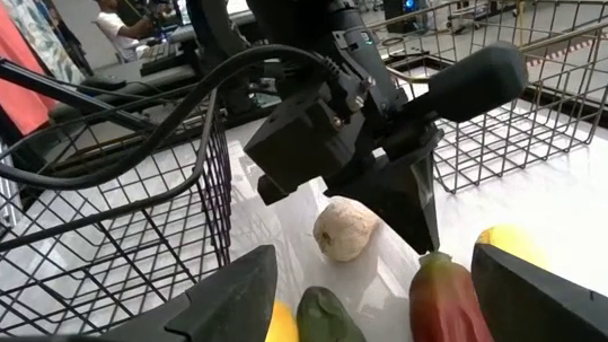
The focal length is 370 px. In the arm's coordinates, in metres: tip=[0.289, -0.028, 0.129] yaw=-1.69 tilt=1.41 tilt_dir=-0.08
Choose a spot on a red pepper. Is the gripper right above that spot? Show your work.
Red pepper: at (455, 326)
Where the gripper would land: below the image
Error right in the image ≈ 0.030 m
Error up in the image ≈ 0.052 m
Image right, in the arm's axes = (cos(yaw), sin(yaw)) = (cos(-1.69), sin(-1.69)) = (-0.119, -0.993)
Image up, in the arm's axes = (-sin(yaw), cos(yaw)) = (0.993, -0.119)
Move = error right × image right + error up × image up = 0.030 × (-0.119, -0.993) + 0.052 × (0.993, -0.119) = (0.048, -0.036) m
New position = tip + move = (0.289, -0.028) + (0.048, -0.036) = (0.337, -0.064) m
Length of the move = √(0.048² + (-0.036)²) = 0.060 m
Lined up (within 0.02 m)? 0.060 ≥ 0.02, so no
